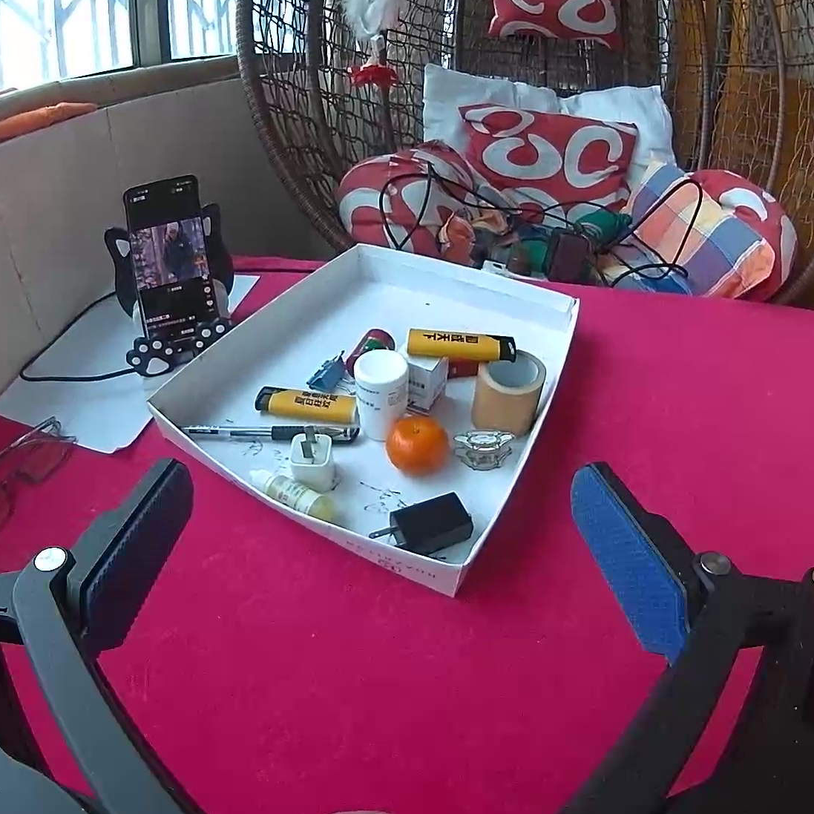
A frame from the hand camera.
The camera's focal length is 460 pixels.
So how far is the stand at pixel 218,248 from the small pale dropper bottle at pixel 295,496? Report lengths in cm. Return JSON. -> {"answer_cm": 26.9}
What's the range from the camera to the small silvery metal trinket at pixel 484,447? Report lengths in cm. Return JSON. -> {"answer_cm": 29.7}
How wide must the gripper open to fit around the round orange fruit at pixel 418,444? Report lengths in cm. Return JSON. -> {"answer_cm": 4.1}
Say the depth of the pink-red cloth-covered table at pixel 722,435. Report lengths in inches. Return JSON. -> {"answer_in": 11.9}
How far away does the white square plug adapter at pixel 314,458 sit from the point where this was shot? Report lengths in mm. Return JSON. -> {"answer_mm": 279}
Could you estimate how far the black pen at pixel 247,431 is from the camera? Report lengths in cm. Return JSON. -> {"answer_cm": 32.5}
